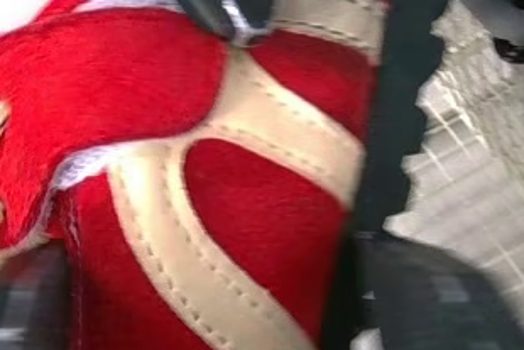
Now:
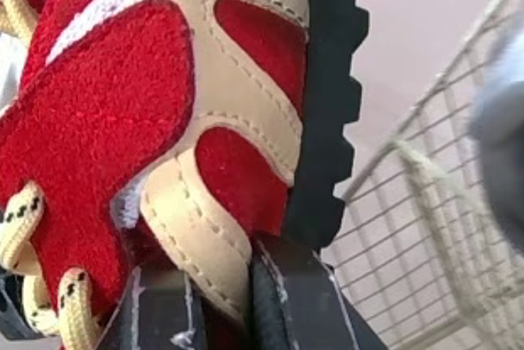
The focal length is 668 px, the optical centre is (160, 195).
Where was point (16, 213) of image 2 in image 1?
moved
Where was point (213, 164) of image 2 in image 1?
moved
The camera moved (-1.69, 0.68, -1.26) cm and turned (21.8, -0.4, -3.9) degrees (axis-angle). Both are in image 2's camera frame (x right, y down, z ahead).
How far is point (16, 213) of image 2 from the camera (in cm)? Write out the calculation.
Match in image 1: it moved, so can't triangulate
Depth ≈ 10.7 cm
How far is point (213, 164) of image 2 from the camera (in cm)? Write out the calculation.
Match in image 1: it moved, so can't triangulate
Depth ≈ 9.2 cm
